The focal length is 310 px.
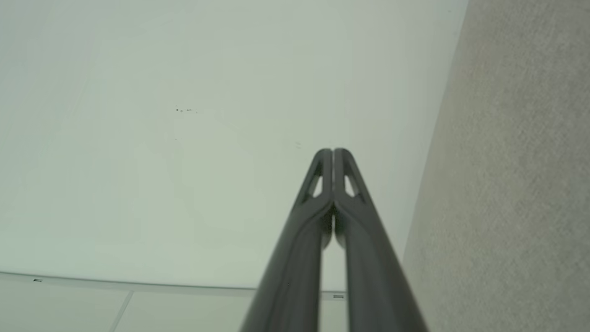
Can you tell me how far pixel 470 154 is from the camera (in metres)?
0.272

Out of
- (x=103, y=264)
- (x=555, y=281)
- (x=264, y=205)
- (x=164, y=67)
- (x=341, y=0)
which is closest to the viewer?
(x=555, y=281)

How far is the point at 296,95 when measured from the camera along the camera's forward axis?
621 millimetres

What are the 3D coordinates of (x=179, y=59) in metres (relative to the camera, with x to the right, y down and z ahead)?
(-0.221, -0.207, 0.596)

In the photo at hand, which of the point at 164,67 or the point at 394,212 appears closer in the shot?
the point at 164,67

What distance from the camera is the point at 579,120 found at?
0.463 ft

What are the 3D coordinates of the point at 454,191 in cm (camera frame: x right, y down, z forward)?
(17.4, 2.8, 31.6)

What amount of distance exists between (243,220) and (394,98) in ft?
1.610

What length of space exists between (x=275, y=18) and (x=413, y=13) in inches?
9.65

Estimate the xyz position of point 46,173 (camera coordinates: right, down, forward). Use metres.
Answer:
(-0.590, 0.017, 0.779)

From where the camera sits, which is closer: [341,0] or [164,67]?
[341,0]

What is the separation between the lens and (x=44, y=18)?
0.565 meters

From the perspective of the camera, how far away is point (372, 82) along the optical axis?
57.8 centimetres

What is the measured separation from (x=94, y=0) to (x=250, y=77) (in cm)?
29.8

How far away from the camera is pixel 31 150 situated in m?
0.742

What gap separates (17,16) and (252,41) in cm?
42.8

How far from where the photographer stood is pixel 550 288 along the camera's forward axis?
0.170 metres

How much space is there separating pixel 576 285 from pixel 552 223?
35 millimetres

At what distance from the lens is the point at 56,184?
799 mm

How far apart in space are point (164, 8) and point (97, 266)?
0.805 metres

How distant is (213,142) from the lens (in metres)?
0.705

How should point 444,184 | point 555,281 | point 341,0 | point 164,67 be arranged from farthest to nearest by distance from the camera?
point 164,67
point 341,0
point 444,184
point 555,281

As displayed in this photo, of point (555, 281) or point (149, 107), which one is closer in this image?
point (555, 281)
